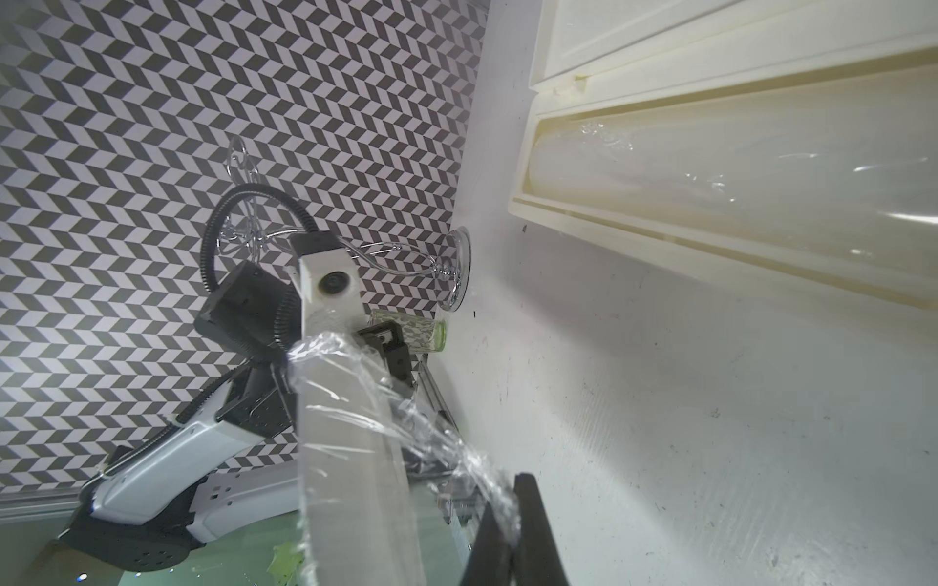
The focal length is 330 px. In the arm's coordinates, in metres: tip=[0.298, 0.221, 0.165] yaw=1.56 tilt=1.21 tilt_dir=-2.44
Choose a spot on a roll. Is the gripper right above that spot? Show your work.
Roll: at (711, 167)
Spot straight below the gripper: (746, 458)
Gap right in the picture: about 0.034 m (as if seen from straight overhead; perspective puts the point's pixel left of the landing spot)
Gap up in the picture: about 0.121 m
Picture right, in the arm's axes = (cos(yaw), sin(yaw)) = (cos(1.56), sin(1.56)) = (0.011, 1.000)
Picture up, in the arm's axes = (-sin(yaw), cos(yaw)) = (-1.000, 0.011)
Move = gap right * picture right + gap up * picture up = 0.034 * (0.011, 1.000) + 0.121 * (-1.000, 0.011) = (-0.121, 0.035) m
Goal = tip + move = (0.298, 0.221) + (-0.121, 0.035) = (0.177, 0.256) m
Distance to move = sqrt((-0.121)^2 + 0.035^2) = 0.126 m
Lined up (within 0.02 m)? 0.126 >= 0.02, so no
